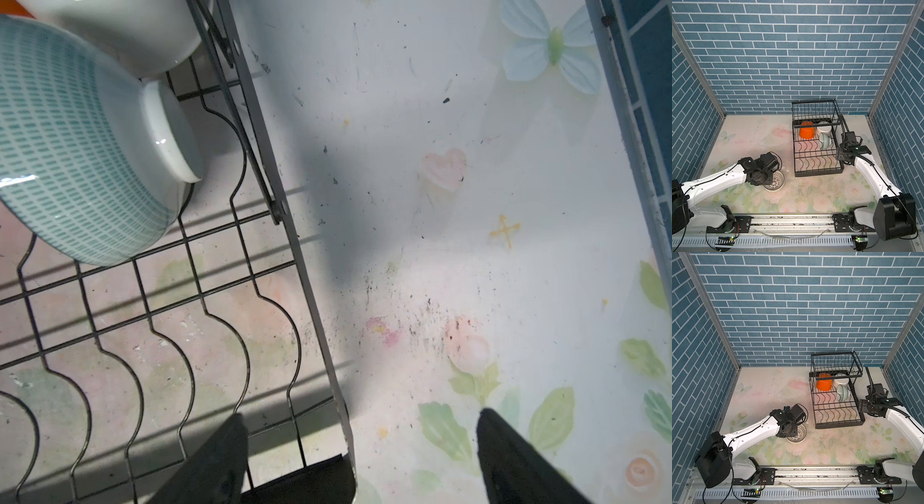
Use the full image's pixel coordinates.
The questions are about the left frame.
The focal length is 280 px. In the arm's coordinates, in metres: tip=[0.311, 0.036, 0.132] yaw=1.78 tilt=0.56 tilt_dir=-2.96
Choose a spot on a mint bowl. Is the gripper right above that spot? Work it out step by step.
Mint bowl: at (56, 143)
Spot straight below the gripper: (354, 349)
Error right in the picture ≈ -0.124 m
Error up in the picture ≈ 0.096 m
Picture right, in the arm's axes = (cos(yaw), sin(yaw)) = (cos(1.78), sin(1.78)) = (-0.208, 0.978)
Picture up, in the arm's axes = (-sin(yaw), cos(yaw)) = (-0.978, -0.208)
Move = error right · picture right + error up · picture up = -0.124 · (-0.208, 0.978) + 0.096 · (-0.978, -0.208) = (-0.068, -0.141) m
Goal = tip + move = (0.311, 0.036) + (-0.068, -0.141) = (0.243, -0.105) m
Distance to move = √((-0.068)² + (-0.141)²) = 0.157 m
Lined up (within 0.02 m)? 0.157 ≥ 0.02, so no
